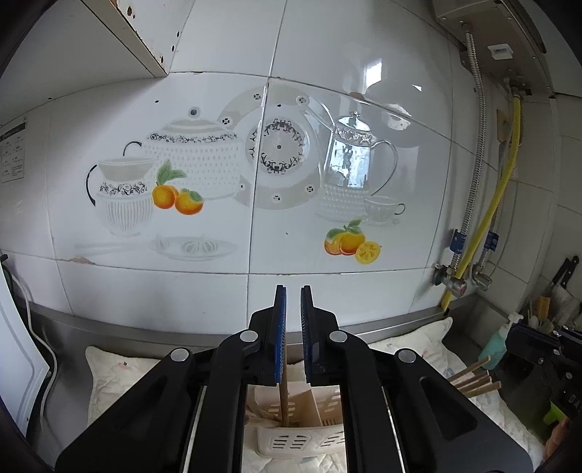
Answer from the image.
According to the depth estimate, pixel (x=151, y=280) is 25.8 centimetres from the camera.
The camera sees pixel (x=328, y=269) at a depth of 32.2 centimetres.
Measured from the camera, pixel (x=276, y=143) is 24.8 centimetres away.
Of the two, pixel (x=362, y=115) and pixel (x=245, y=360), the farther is pixel (x=362, y=115).
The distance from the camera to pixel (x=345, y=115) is 25.6 centimetres.
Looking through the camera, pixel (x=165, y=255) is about 25.4 centimetres away.
